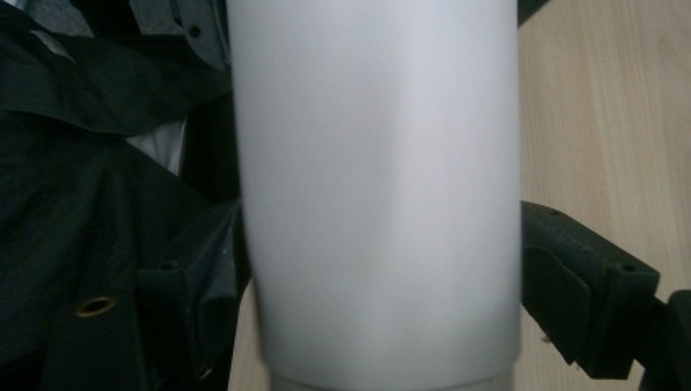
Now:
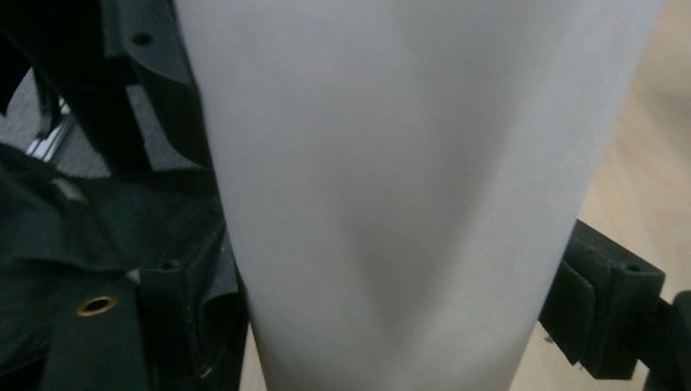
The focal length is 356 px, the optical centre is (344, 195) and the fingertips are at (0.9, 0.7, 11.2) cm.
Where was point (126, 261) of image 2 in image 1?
[125, 127]
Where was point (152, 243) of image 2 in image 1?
[151, 111]
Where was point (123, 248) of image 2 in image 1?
[119, 114]
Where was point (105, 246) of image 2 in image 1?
[100, 110]
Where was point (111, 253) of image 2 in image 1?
[108, 118]
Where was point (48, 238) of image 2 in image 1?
[37, 92]
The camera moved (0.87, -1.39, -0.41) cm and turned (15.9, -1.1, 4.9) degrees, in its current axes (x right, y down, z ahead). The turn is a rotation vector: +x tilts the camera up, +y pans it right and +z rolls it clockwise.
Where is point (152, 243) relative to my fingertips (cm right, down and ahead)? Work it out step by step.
Match in image 1: (151, 111)
Lens distortion: small, but the point shifts too little to triangulate reliably
Depth by eye ≈ 29.3 cm
Right of the camera ≈ -16.0 cm
Down from the camera ≈ 4.0 cm
Offset = (right, down, depth) - fingertips = (-16.0, 4.0, 29.3) - (0.9, 0.7, 11.2) = (-16.9, 3.3, 18.1) cm
Between the fingers? no
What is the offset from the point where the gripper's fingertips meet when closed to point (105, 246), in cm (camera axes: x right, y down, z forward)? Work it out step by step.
Match in image 1: (100, 110)
Lens distortion: small, but the point shifts too little to triangulate reliably
Depth by eye ≈ 27.7 cm
Right of the camera ≈ -18.9 cm
Down from the camera ≈ 4.1 cm
Offset = (right, down, depth) - fingertips = (-18.9, 4.1, 27.7) - (0.9, 0.7, 11.2) = (-19.8, 3.4, 16.5) cm
Between the fingers? no
